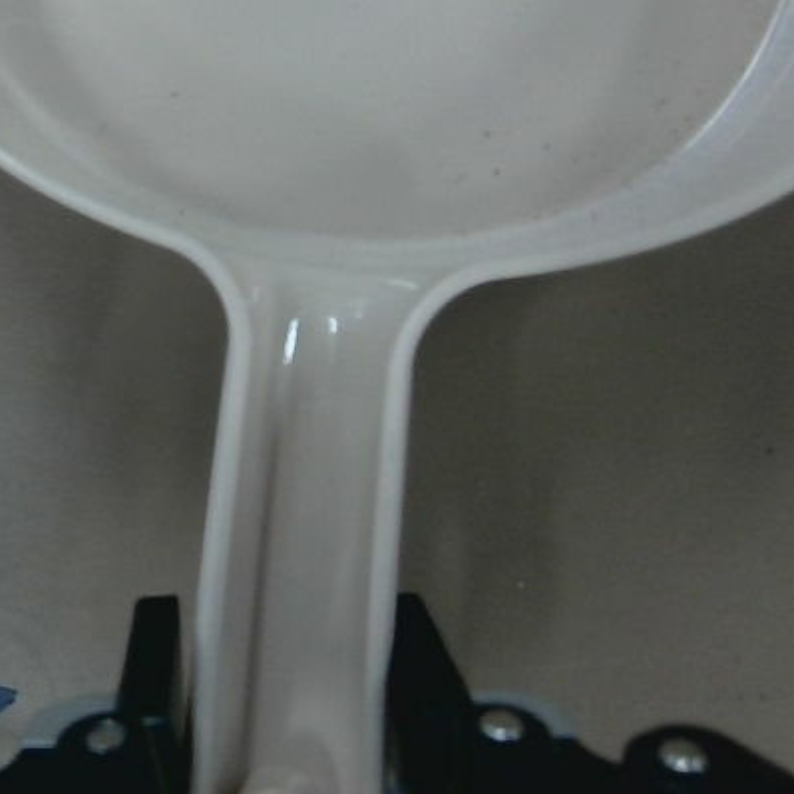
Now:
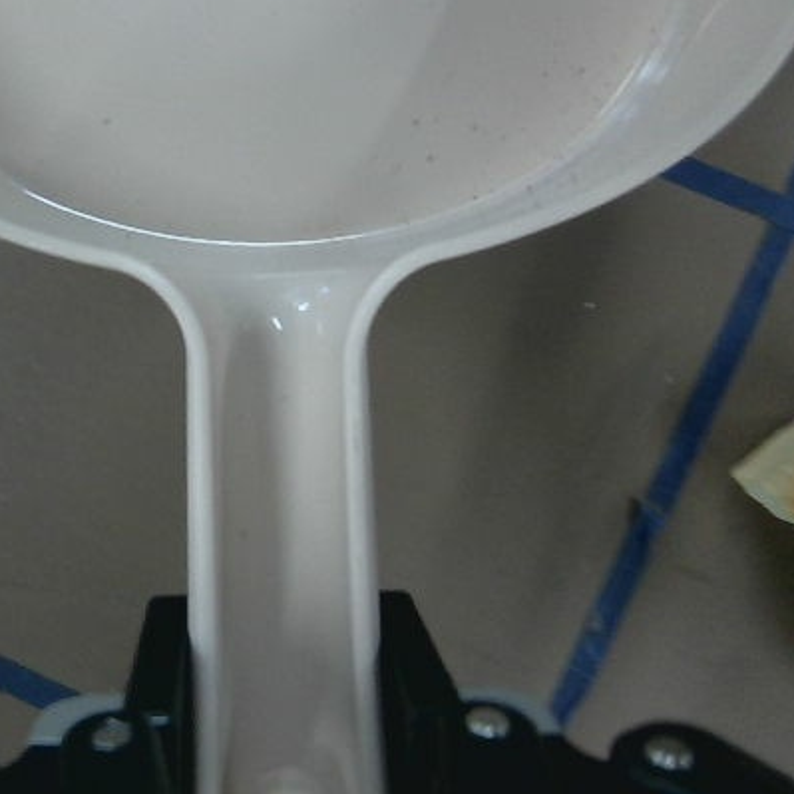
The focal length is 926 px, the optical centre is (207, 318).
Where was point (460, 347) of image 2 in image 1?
out of view
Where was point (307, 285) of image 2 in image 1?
moved
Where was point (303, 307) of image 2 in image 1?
moved
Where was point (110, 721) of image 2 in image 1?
on the gripper
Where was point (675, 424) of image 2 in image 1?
out of view
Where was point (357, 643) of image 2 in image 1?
moved
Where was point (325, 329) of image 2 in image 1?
moved
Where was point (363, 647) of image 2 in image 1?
moved
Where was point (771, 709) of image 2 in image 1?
out of view
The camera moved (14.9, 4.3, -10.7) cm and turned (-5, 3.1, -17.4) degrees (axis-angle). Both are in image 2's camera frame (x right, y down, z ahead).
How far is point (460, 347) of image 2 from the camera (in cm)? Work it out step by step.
Match in image 1: out of view, so can't triangulate
Depth ≈ 32.0 cm
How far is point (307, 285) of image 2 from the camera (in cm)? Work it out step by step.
Match in image 1: it moved, so can't triangulate
Depth ≈ 16.9 cm
